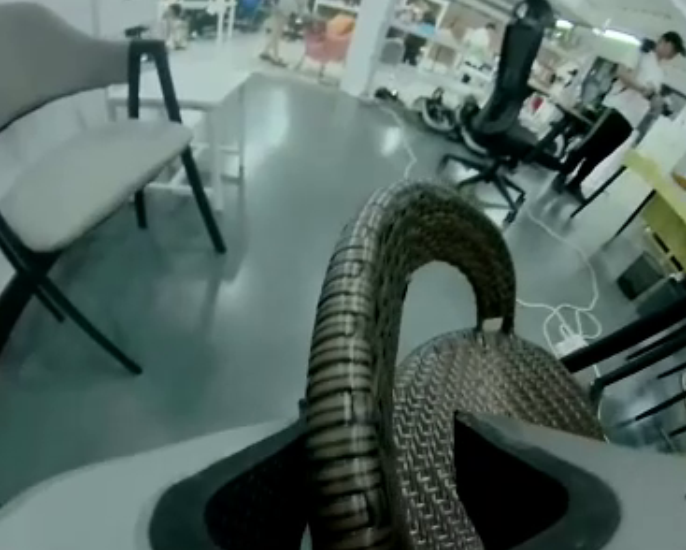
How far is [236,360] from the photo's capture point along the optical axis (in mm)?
716

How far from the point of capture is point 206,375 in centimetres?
67.5

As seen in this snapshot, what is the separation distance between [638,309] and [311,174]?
2182 mm

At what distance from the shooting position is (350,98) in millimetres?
2323

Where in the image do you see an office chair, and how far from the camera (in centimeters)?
[514, 105], 114.5 centimeters

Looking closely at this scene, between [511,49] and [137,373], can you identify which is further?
[511,49]

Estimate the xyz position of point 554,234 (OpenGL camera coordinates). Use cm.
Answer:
(138.3, 27.3, -155.4)

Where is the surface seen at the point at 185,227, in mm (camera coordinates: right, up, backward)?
(-569, 171, -974)

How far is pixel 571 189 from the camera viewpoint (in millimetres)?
2275

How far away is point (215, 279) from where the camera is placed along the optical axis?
86.0 cm

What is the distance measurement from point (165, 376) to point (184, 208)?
65.6 centimetres

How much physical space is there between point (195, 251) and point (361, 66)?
2.19 metres

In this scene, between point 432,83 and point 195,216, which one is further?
point 432,83

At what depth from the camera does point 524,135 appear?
4.232 feet

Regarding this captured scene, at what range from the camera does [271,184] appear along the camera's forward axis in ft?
4.04

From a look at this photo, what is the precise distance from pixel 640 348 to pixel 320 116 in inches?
97.52

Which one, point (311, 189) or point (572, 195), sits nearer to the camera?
point (311, 189)

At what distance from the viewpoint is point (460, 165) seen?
1.86m
